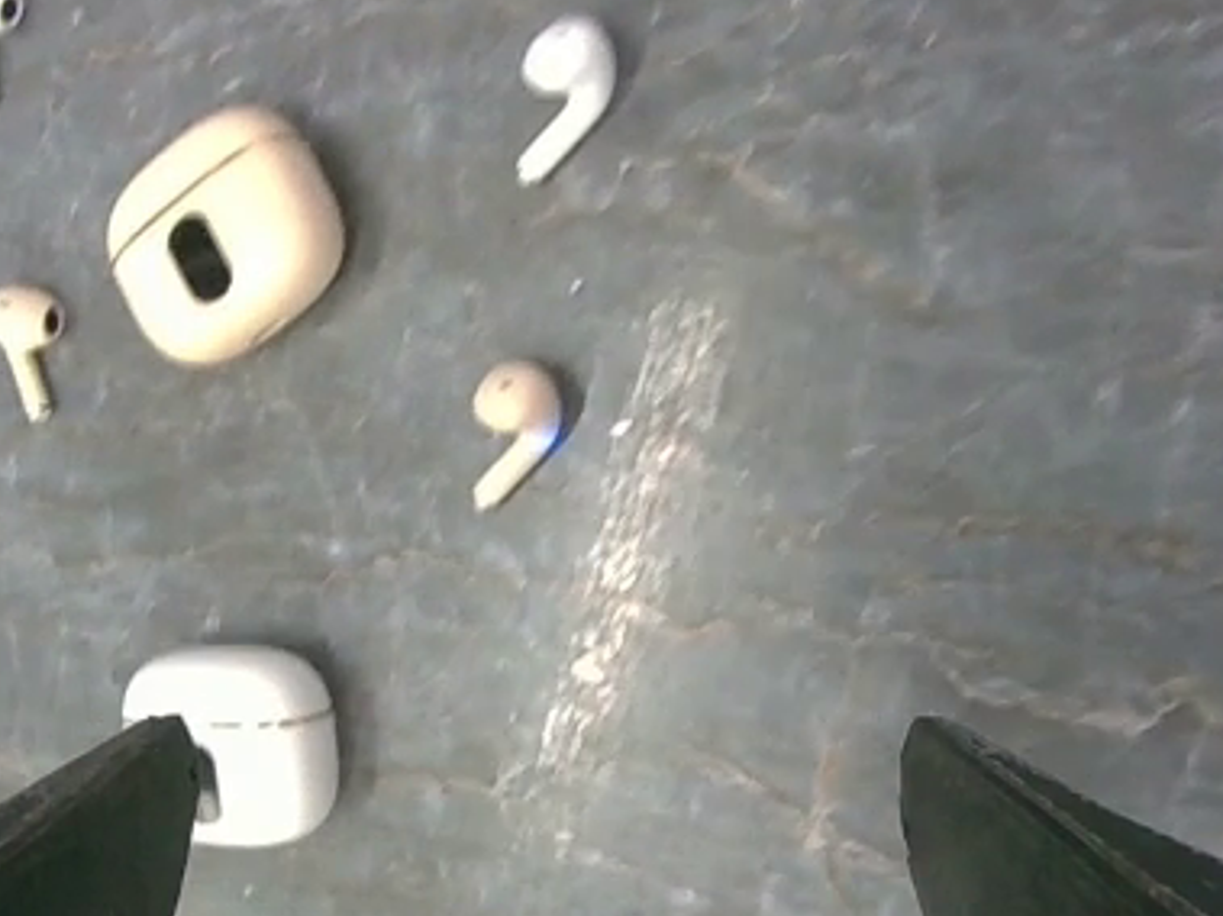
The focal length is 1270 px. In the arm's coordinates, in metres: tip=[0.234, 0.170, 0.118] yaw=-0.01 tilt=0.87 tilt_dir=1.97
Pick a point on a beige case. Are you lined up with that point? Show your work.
Beige case: pixel (227, 230)
Going straight down, the gripper lands at: (782, 632)
Gap right in the image ≈ -0.110 m
Gap up in the image ≈ 0.081 m
Image right, in the arm's axes = (cos(yaw), sin(yaw)) = (cos(-0.01), sin(-0.01)) = (1.000, -0.010)
Image up, in the arm's axes = (-sin(yaw), cos(yaw)) = (0.010, 1.000)
Move = gap right * image right + gap up * image up = -0.110 * (1.000, -0.010) + 0.081 * (0.010, 1.000) = (-0.109, 0.082) m
Goal = tip + move = (0.234, 0.170) + (-0.109, 0.082) = (0.125, 0.252) m
Length of the move = sqrt((-0.109)^2 + 0.082^2) = 0.136 m
Lined up (within 0.02 m)? 0.136 >= 0.02, so no
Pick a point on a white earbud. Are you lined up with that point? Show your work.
White earbud: pixel (572, 59)
Going straight down, the gripper lands at: (782, 632)
Gap right in the image ≈ -0.037 m
Gap up in the image ≈ 0.110 m
Image right, in the arm's axes = (cos(yaw), sin(yaw)) = (cos(-0.01), sin(-0.01)) = (1.000, -0.010)
Image up, in the arm's axes = (-sin(yaw), cos(yaw)) = (0.010, 1.000)
Move = gap right * image right + gap up * image up = -0.037 * (1.000, -0.010) + 0.110 * (0.010, 1.000) = (-0.036, 0.110) m
Goal = tip + move = (0.234, 0.170) + (-0.036, 0.110) = (0.198, 0.280) m
Length of the move = sqrt((-0.036)^2 + 0.110^2) = 0.116 m
Lined up (within 0.02 m)? 0.116 >= 0.02, so no
